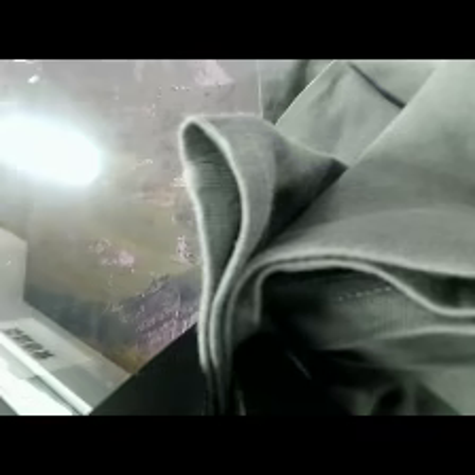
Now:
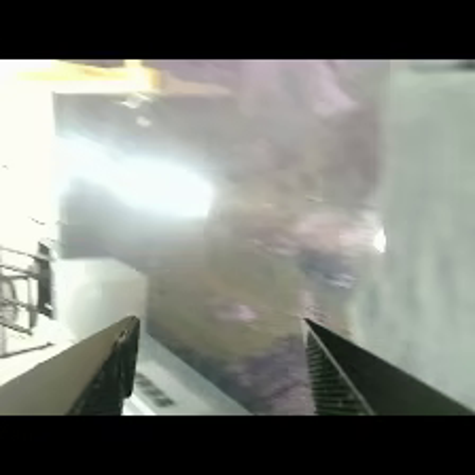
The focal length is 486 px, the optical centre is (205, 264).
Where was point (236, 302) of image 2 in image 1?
[117, 249]
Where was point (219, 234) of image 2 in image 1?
[103, 187]
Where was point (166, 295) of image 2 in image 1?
[50, 246]
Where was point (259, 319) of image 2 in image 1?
[139, 263]
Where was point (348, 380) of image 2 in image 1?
on the gripper
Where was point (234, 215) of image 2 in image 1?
[117, 169]
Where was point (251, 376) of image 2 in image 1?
[129, 315]
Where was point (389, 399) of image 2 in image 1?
on the gripper
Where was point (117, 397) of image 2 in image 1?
on the gripper
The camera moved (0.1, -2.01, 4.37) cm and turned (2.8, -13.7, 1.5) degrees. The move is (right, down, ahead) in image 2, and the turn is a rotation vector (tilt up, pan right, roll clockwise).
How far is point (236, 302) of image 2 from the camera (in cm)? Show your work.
In image 1: (117, 249)
Lens distortion: small
Corrected for the turn = (117, 249) rotated by (-2.8, 13.7, -1.5) degrees = (234, 274)
Disparity in y = 274 - 302 = -28 px
Pixels from centre = 274 - 264 = 10 px
Depth = (focal length × move down - pixels from centre × move ahead) / disparity = (486 × (-2.01) - 10 × 4.37) / (-28) = (-976.86 - 43.7) / (-28) = -1020.56 / (-28) = 36.4 cm
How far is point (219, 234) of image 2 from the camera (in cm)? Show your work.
In image 1: (103, 187)
Lens distortion: small
Corrected for the turn = (103, 187) rotated by (-2.8, 13.7, -1.5) degrees = (219, 214)
Disparity in y = 214 - 234 = -20 px
Pixels from centre = 214 - 264 = -50 px
Depth = (focal length × move down - pixels from centre × move ahead) / disparity = (486 × (-2.01) - (-50) × 4.37) / (-20) = (-976.86 - (-218.5)) / (-20) = -758.36 / (-20) = 37.9 cm
